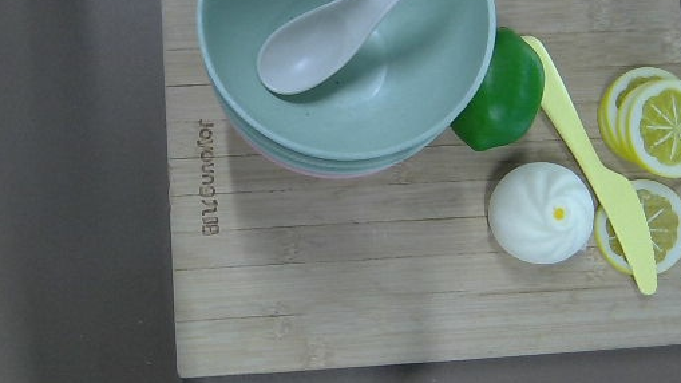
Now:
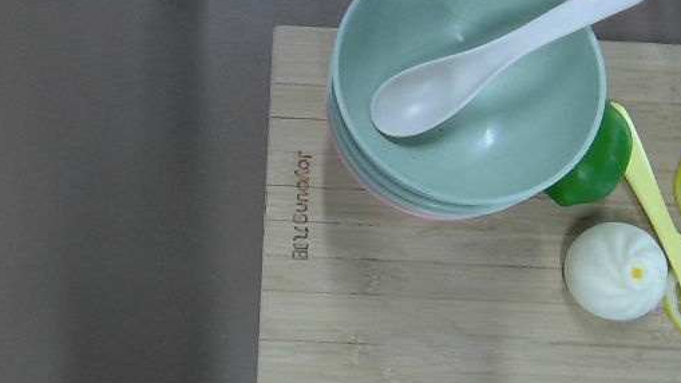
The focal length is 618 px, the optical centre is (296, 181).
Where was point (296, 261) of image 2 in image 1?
[207, 237]
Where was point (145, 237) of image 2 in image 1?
[47, 227]
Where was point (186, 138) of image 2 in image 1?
[81, 118]
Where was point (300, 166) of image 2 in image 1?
[202, 136]
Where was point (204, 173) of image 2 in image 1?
[103, 153]
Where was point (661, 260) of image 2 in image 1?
[585, 197]
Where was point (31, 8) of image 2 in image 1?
out of view
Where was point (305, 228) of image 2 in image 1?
[213, 201]
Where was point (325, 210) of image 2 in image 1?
[233, 180]
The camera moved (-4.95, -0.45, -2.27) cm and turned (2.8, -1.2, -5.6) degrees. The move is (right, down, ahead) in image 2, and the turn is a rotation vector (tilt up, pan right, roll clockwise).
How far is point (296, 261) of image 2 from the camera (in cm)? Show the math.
Match in image 1: (207, 237)
Lens distortion: small
Corrected for the turn = (207, 237) rotated by (-2.8, 1.2, 5.6) degrees = (213, 259)
Disparity in x = 213 - 296 = -83 px
Pixels from centre = 213 - 296 = -83 px
Depth = (focal length × move right - pixels from centre × move ahead) / disparity = (618 × (-4.95) - (-83) × (-2.27)) / (-83) = (-3059.1 - 188.41) / (-83) = -3247.51 / (-83) = 39.1 cm
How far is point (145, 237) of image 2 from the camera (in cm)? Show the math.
Match in image 1: (47, 227)
Lens distortion: small
Corrected for the turn = (47, 227) rotated by (-2.8, 1.2, 5.6) degrees = (56, 233)
Disparity in x = 56 - 145 = -89 px
Pixels from centre = 56 - 296 = -240 px
Depth = (focal length × move right - pixels from centre × move ahead) / disparity = (618 × (-4.95) - (-240) × (-2.27)) / (-89) = (-3059.1 - 544.8) / (-89) = -3603.9 / (-89) = 40.5 cm
